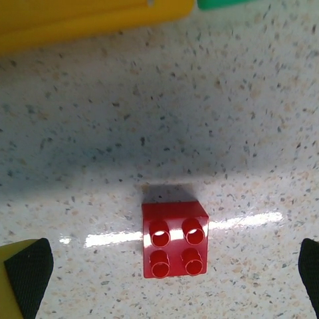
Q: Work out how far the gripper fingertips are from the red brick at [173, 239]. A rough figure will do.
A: 3 centimetres.
